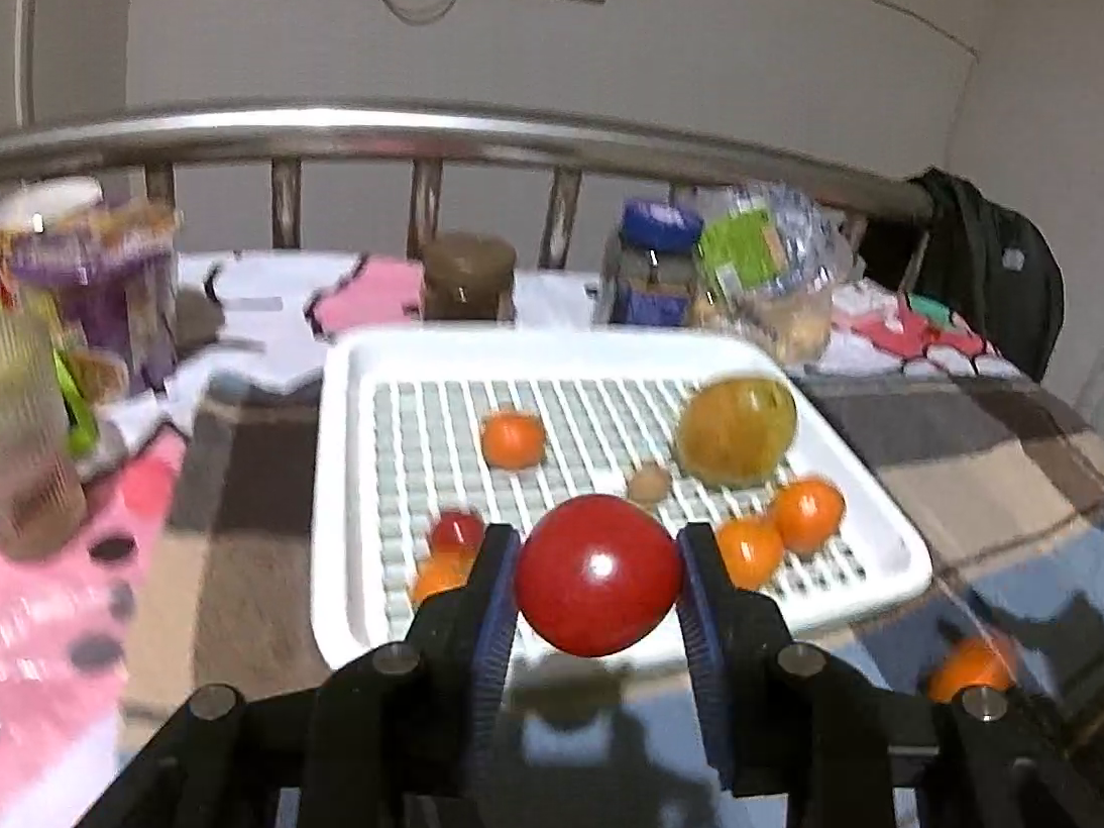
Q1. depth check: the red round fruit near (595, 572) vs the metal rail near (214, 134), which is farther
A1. The metal rail sits farther back.

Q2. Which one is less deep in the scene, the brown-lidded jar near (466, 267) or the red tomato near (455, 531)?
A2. I'd say the red tomato.

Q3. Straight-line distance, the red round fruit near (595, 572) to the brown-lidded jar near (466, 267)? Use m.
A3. ~0.369 m

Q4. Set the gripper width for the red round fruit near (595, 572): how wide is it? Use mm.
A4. It's about 29 mm across.

